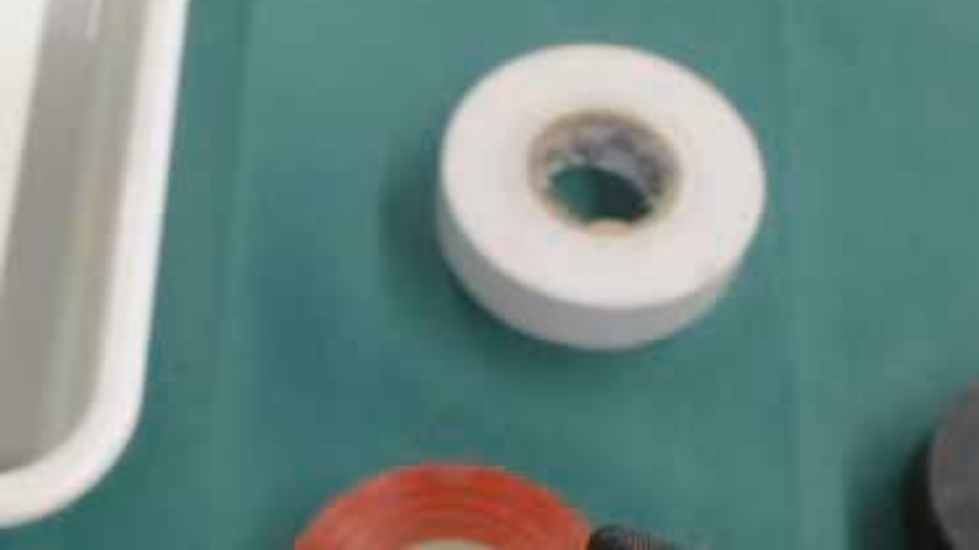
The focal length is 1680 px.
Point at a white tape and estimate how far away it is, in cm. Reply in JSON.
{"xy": [601, 277], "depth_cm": 38.7}
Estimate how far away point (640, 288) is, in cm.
38.6
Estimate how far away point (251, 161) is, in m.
0.42
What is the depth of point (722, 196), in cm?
39.7
